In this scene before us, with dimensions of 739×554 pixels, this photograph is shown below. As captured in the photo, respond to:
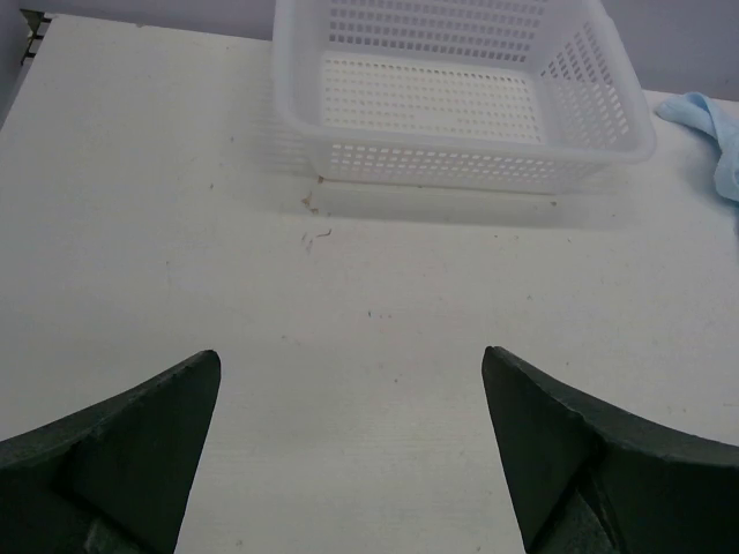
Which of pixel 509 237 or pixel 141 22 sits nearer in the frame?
pixel 509 237

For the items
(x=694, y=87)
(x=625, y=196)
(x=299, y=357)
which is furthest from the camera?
(x=694, y=87)

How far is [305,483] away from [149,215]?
0.897 feet

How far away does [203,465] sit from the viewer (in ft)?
1.081

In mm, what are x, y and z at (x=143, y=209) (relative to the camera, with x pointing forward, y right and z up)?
(413, -215, 66)

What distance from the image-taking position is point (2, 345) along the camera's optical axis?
0.344 m

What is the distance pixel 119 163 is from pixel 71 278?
125 millimetres

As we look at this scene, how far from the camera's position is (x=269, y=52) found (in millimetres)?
525

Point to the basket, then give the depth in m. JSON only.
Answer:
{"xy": [462, 98], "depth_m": 0.538}

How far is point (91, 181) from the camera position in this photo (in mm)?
417

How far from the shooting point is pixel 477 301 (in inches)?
16.69

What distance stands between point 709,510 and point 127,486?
0.099m

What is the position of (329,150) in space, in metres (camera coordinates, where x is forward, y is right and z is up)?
(0.390, -0.041, 0.113)

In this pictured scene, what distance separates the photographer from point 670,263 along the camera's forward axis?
481mm

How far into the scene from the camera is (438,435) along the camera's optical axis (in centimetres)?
36.5

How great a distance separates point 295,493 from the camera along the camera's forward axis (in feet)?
1.084

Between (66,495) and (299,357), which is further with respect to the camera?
(299,357)

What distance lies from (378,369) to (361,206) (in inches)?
6.56
